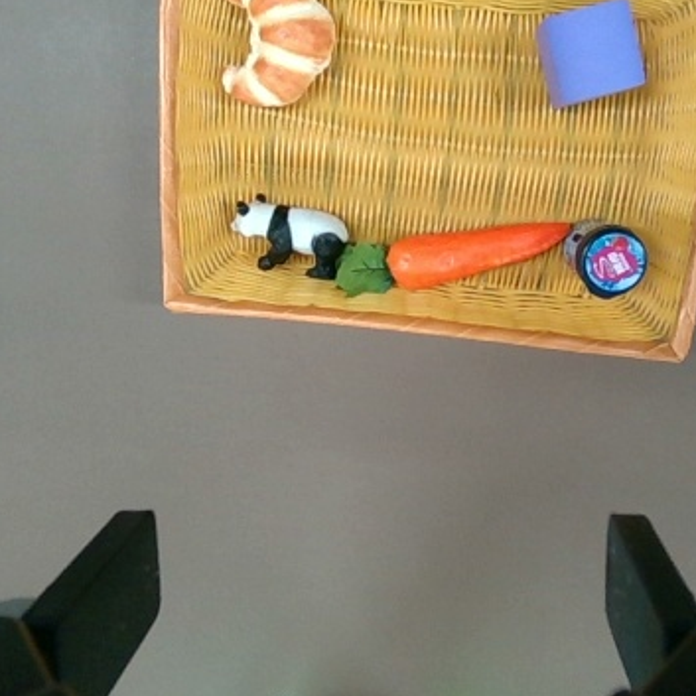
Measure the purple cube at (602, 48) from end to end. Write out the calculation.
Actual size ~ 6.7 cm
Edges: (542, 64), (638, 40)
Apparent size = sqrt((638 - 542)**2 + (64 - 40)**2) = 99 px
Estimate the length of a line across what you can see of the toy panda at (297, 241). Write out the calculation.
Actual size ~ 9.0 cm
Edges: (231, 224), (341, 253)
Apparent size = sqrt((341 - 231)**2 + (253 - 224)**2) = 114 px
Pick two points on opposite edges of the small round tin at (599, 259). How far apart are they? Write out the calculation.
Actual size ~ 4.5 cm
Edges: (582, 277), (628, 231)
Apparent size = sqrt((628 - 582)**2 + (277 - 231)**2) = 65 px
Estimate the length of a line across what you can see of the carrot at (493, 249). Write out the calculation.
Actual size ~ 13.8 cm
Edges: (390, 267), (565, 238)
Apparent size = sqrt((565 - 390)**2 + (267 - 238)**2) = 177 px
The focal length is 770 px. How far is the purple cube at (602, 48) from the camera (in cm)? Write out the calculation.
Depth = focal length * actual size / apparent size = 770 * 6.7 / 99 = 52.1 cm
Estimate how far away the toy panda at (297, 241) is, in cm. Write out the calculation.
Depth = focal length * actual size / apparent size = 770 * 9.0 / 114 = 60.8 cm
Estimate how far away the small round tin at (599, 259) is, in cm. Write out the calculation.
Depth = focal length * actual size / apparent size = 770 * 4.5 / 65 = 53.3 cm
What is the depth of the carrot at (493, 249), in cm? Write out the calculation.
Depth = focal length * actual size / apparent size = 770 * 13.8 / 177 = 60.0 cm
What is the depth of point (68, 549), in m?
0.680
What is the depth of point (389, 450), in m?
0.656
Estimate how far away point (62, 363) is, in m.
0.648
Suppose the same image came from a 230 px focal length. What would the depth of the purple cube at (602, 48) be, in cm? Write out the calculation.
Depth = focal length * actual size / apparent size = 230 * 6.7 / 99 = 15.6 cm
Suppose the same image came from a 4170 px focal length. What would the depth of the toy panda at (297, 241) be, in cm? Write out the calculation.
Depth = focal length * actual size / apparent size = 4170 * 9.0 / 114 = 329.2 cm
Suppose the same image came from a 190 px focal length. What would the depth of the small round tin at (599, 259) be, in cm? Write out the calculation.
Depth = focal length * actual size / apparent size = 190 * 4.5 / 65 = 13.2 cm
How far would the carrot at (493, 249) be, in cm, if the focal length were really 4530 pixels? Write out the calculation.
Depth = focal length * actual size / apparent size = 4530 * 13.8 / 177 = 353.2 cm
